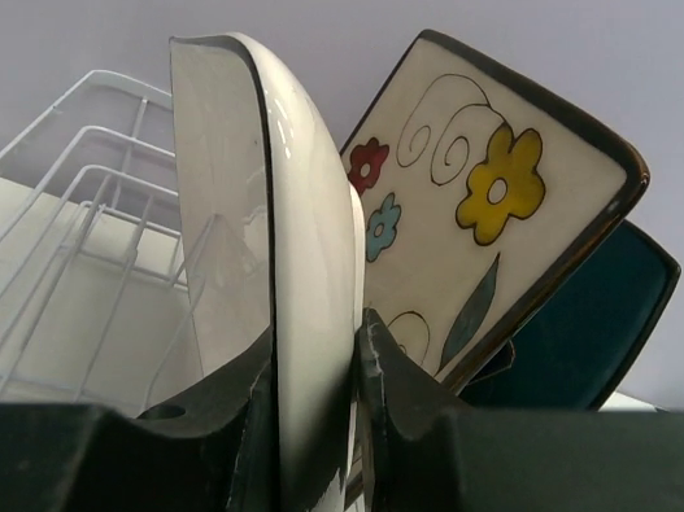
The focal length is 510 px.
sensor-to-spot at (347, 418) distance ... 11.7 centimeters.
the spot at (27, 300) distance from lens ... 27.9 centimeters.
less depth (the spot at (174, 298) vs the spot at (595, 202)) ... The spot at (595, 202).
the spot at (430, 100) depth beyond the spot at (648, 182) ... 13.0 centimeters.
camera range to the spot at (331, 40) ... 34.2 centimeters.
estimated 3D distance, the spot at (648, 182) to the spot at (595, 202) ... 1.4 centimeters.
